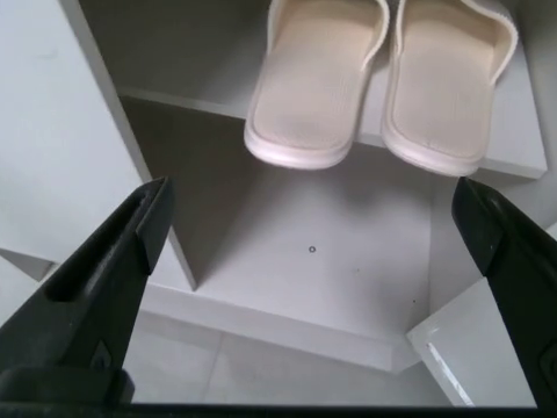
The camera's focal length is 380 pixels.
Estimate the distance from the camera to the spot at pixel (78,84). I'd estimate 18.8 centimeters.
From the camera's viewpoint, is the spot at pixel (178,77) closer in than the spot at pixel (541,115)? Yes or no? no
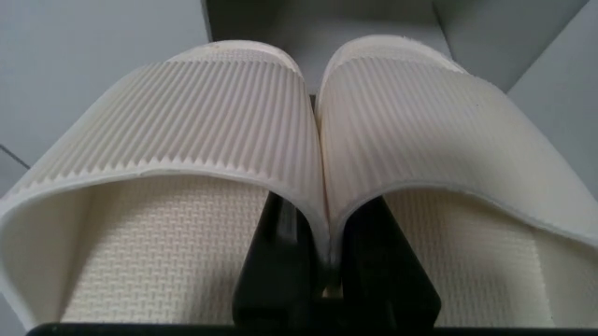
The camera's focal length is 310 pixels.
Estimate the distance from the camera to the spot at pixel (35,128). I'd estimate 31.4 centimeters.
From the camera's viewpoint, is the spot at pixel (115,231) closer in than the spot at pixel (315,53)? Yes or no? yes
